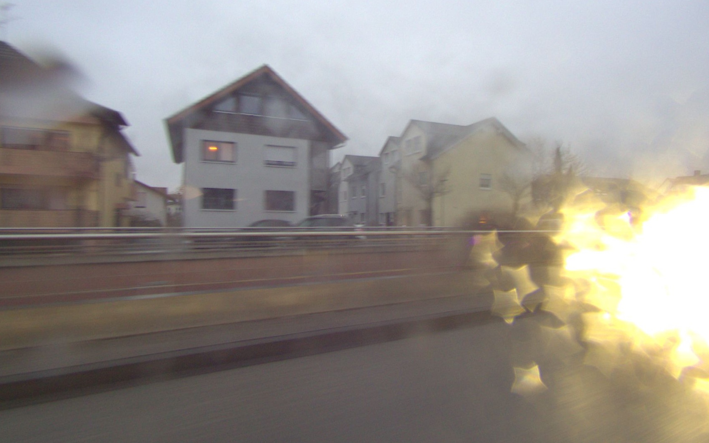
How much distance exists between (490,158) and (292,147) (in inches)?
640

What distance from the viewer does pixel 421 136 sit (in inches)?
1240

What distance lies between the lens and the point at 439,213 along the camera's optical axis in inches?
1202

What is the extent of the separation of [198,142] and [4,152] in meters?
8.72

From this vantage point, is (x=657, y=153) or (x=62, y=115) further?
(x=62, y=115)

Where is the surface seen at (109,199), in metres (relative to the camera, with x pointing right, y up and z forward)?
(-15.28, 1.35, 25.57)

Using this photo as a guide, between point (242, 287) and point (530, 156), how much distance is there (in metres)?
28.8

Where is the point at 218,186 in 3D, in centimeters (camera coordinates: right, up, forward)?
(-810, 203, 2430)

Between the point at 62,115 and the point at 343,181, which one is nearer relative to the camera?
the point at 62,115

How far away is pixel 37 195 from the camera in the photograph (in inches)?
837

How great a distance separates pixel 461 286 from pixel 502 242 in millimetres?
1551

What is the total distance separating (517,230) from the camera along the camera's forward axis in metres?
8.06

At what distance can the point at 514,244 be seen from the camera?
7.99 metres

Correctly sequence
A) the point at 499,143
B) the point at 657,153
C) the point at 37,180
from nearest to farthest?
the point at 657,153 < the point at 37,180 < the point at 499,143

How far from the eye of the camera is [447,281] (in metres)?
6.68

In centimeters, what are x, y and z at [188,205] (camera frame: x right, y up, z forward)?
(-955, 88, 2356)

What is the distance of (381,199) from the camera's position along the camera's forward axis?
4044 cm

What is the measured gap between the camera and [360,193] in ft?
141

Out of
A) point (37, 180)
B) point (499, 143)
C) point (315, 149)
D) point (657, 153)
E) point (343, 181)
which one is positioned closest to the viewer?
point (657, 153)

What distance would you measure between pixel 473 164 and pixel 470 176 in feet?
2.88

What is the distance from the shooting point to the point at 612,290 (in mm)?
5682

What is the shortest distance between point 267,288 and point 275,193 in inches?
499

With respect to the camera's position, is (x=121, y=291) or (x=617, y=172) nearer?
(x=121, y=291)
